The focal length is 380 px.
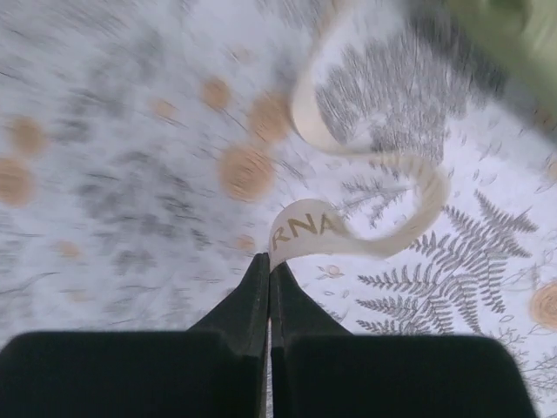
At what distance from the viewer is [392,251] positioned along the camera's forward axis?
0.260 metres

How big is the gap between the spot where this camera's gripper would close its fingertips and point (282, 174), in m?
0.112

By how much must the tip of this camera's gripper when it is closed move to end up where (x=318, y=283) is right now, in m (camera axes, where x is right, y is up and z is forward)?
(0.032, -0.034, 0.125)

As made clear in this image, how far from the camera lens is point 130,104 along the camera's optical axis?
24.9cm

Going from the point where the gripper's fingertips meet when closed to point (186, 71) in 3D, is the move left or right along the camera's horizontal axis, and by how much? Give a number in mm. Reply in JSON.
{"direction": "left", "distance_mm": 56}

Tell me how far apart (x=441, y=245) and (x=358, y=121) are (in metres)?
0.102

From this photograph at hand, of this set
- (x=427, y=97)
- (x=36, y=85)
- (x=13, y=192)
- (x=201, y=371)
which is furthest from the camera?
(x=13, y=192)

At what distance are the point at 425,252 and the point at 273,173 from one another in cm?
11.8

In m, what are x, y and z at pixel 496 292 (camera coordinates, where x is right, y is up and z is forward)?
(0.154, -0.059, 0.261)

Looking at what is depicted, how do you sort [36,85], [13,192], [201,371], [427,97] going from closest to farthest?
[201,371] → [427,97] → [36,85] → [13,192]

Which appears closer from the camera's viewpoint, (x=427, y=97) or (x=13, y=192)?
(x=427, y=97)

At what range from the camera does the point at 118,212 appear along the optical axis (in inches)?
10.80

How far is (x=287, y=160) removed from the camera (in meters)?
0.249

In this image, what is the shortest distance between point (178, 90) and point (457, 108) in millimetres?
175

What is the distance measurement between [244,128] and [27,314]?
0.248 metres

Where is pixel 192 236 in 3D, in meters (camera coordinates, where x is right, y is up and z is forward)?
(-0.063, -0.020, 0.274)

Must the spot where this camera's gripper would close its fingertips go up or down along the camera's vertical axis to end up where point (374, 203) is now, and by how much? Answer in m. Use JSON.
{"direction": "up", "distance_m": 0.024}

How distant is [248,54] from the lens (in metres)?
0.231

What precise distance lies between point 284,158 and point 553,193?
6.82 inches

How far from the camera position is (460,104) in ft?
0.742

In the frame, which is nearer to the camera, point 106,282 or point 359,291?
point 359,291

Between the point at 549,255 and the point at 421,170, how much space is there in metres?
0.106

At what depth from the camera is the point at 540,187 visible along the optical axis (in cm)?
23.6

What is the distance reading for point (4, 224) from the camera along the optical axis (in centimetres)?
28.8

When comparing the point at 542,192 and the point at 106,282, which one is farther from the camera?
the point at 106,282

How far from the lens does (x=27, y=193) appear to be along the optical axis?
27.8 cm

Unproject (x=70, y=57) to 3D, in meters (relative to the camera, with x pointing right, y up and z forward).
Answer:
(-0.136, 0.099, 0.243)
